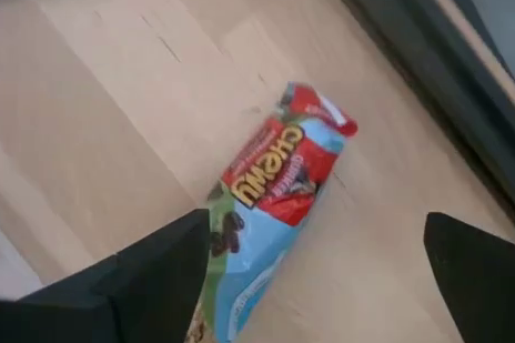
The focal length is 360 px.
tool tip to the red bar at <279, 183> (meters): 0.02
